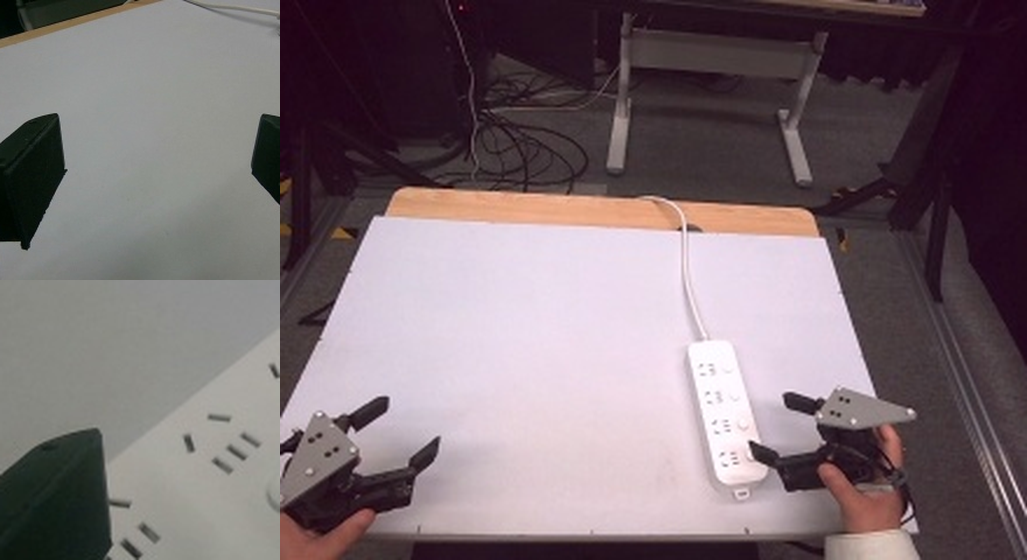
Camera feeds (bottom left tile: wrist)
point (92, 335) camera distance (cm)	25.3
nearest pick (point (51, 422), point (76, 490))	point (76, 490)
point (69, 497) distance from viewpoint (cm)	8.0
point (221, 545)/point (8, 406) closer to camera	point (221, 545)
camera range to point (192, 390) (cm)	21.5
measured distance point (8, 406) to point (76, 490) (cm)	15.7
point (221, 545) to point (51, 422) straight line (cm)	11.0
